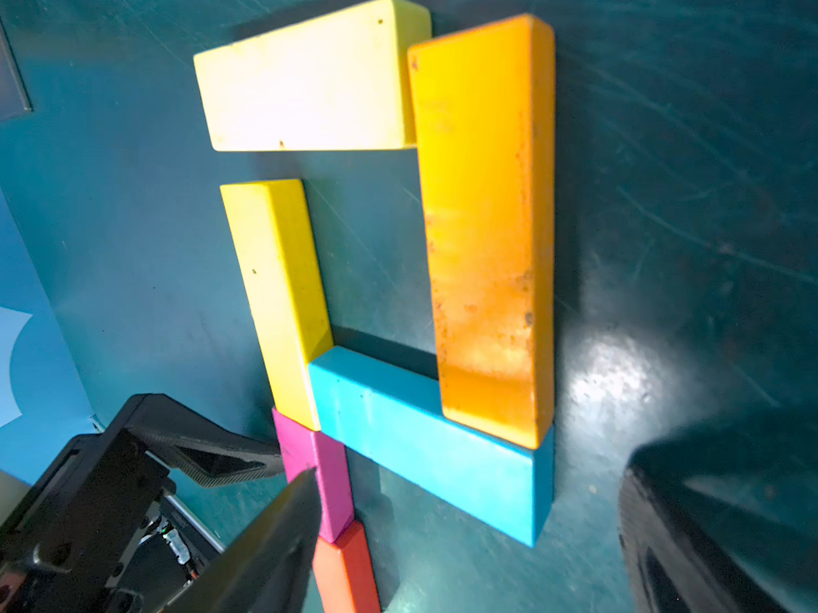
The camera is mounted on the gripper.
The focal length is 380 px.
In the gripper frame, how far must I translate up or down so I'm aligned with the orange block near (347, 589)? Round it. Tell me briefly.
Answer: I'd say 11 cm down.
In the gripper frame, how far must I translate up or down so I'm aligned with the orange bar near (481, 74)? Round it. Tell me briefly.
Answer: I'd say 9 cm up.
How should I move, left or right, to get my gripper in line with the teal block near (377, 404)? Tell me briefly.
Answer: Left, judging by the image.
Is the orange block near (347, 589) rightward of where the gripper currently is?
Answer: No.
Suppose you drive the end effector forward by 1.6 cm. Would you still come up short of the orange block near (347, 589)?
Answer: Yes.
